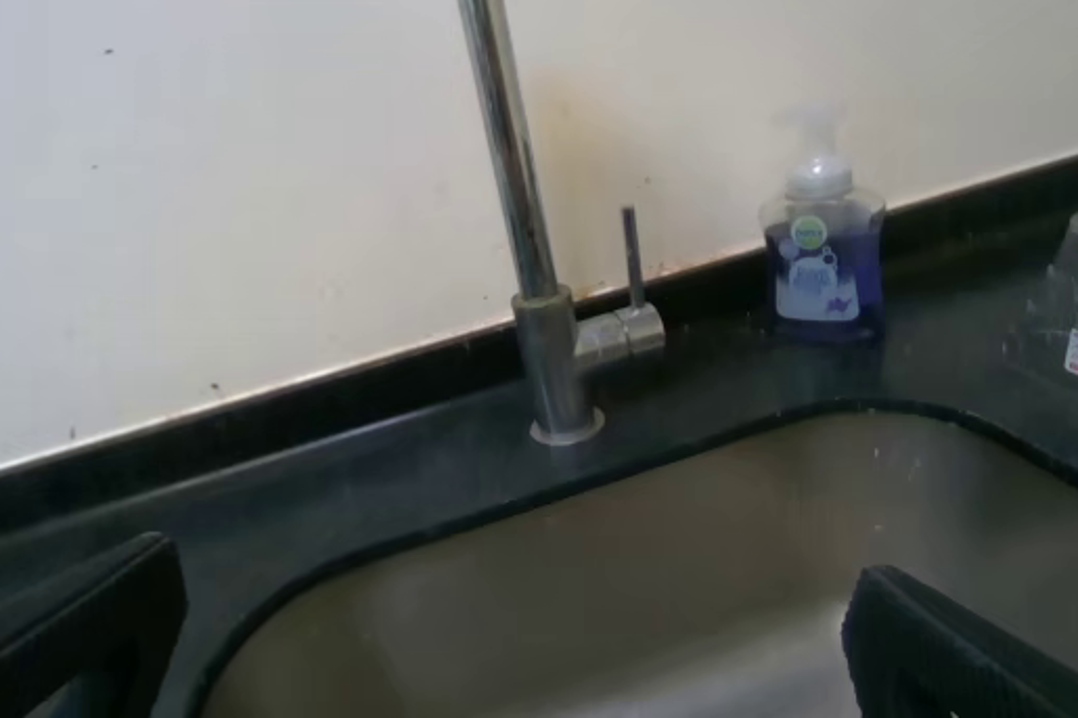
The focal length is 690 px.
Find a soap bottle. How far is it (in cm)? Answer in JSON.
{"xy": [821, 218], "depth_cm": 48.9}
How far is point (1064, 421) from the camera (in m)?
0.376
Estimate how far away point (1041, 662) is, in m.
0.070
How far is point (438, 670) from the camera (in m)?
0.421
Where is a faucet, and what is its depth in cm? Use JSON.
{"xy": [570, 348], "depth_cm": 43.0}
